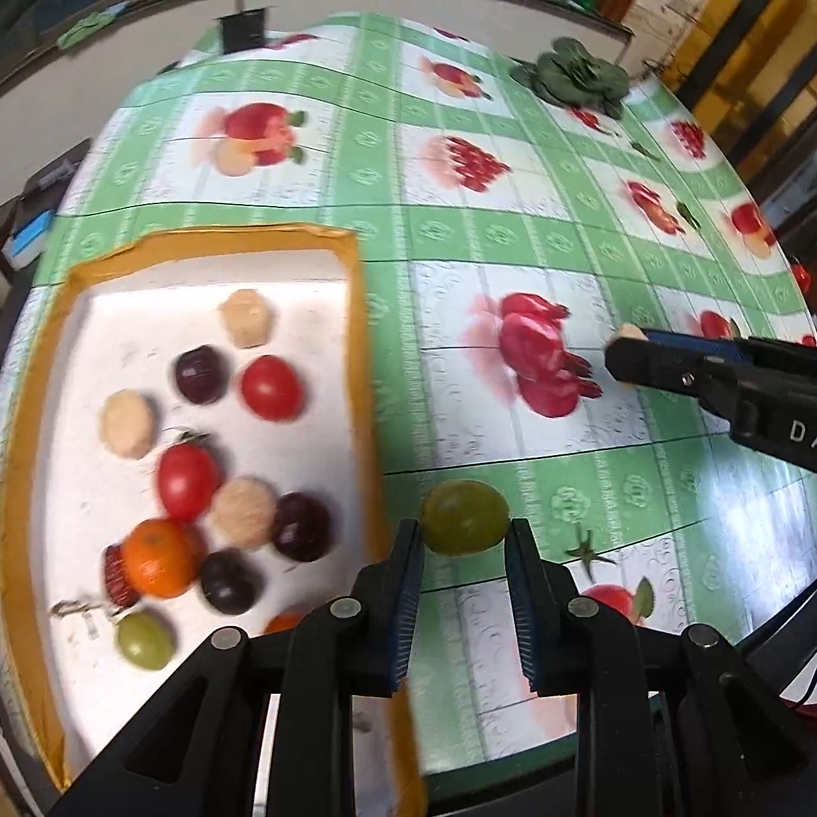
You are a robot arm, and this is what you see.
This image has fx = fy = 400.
If a wiper moved rightward across the whole photo, which would it pass later, the green grape near (462, 513) or the beige round fruit near (125, 419)?
The green grape

If this image were mirrored top-to-bottom, would the beige round fruit near (125, 419) then be to the right or left of the green grape near (462, 513)?
Left

